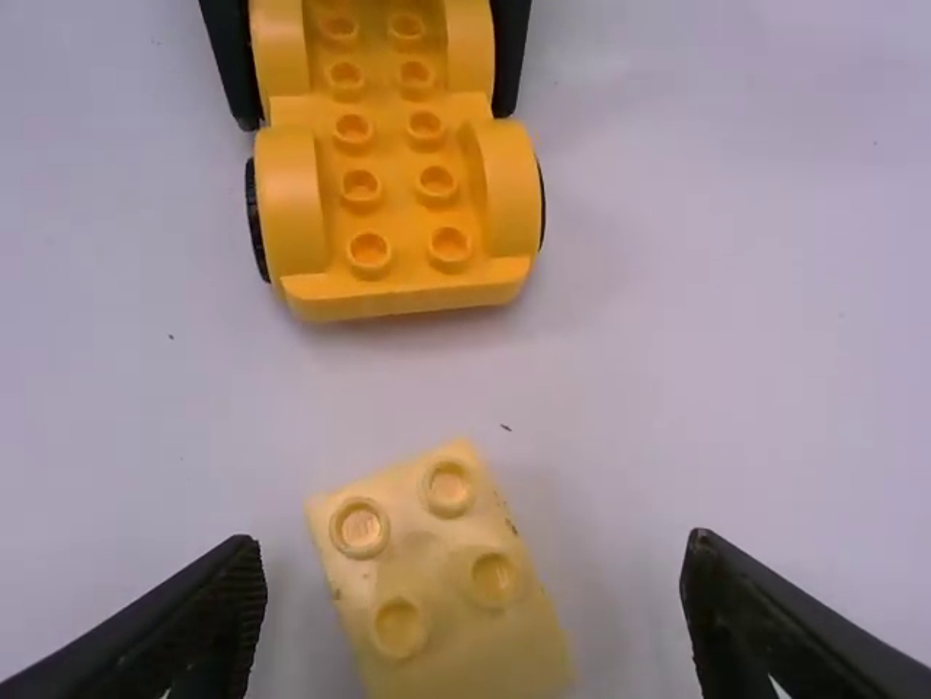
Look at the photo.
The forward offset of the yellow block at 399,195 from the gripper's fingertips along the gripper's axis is 2.1 in.
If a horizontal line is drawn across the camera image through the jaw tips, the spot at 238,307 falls above it.
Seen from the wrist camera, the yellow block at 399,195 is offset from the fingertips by 0.6 in to the left.
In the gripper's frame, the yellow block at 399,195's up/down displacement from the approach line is 2.0 in up.
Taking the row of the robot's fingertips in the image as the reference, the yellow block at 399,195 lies above it.
